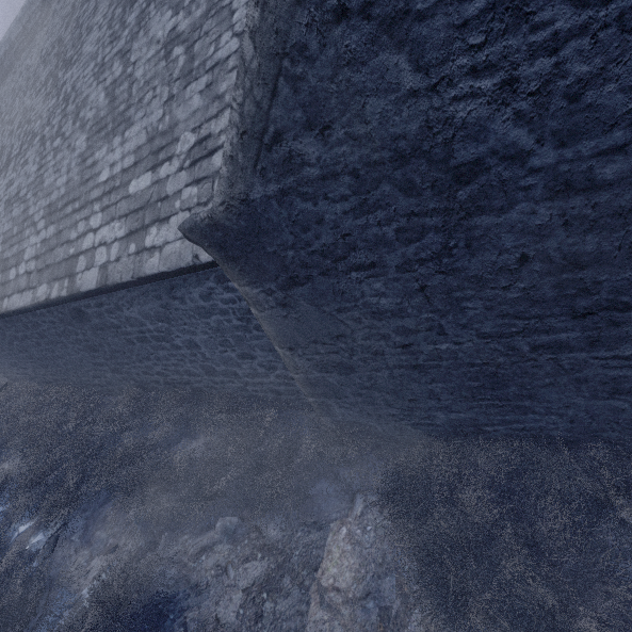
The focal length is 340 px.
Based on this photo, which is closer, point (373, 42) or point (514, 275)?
point (373, 42)

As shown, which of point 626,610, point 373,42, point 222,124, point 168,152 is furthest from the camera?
point 168,152

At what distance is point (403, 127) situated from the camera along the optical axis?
77.6 inches

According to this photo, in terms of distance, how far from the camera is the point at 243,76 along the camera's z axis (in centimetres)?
216

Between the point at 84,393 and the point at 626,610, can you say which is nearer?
the point at 626,610

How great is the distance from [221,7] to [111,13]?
11.5 feet

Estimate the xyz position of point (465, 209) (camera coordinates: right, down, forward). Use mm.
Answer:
(947, -675, 2146)

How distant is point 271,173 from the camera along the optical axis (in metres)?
2.43

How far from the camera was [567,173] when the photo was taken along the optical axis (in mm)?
1850

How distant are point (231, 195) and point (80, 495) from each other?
5998 mm

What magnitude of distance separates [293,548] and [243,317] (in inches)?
104

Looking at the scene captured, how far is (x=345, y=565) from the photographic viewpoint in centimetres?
331

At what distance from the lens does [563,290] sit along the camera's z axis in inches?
89.0

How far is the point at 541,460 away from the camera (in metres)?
3.02

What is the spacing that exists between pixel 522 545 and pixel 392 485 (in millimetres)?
1201

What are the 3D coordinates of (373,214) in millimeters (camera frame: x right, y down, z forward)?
(403, -705, 2369)

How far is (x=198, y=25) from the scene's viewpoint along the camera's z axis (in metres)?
4.27

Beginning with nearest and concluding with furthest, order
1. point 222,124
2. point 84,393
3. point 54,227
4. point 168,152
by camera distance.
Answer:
point 222,124
point 168,152
point 54,227
point 84,393

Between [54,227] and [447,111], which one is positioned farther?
[54,227]

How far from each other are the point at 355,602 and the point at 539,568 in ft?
5.10

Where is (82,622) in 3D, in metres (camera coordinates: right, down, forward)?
(-2.57, 3.39, 3.81)

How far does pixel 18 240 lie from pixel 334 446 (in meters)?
7.73

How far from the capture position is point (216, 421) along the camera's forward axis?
224 inches
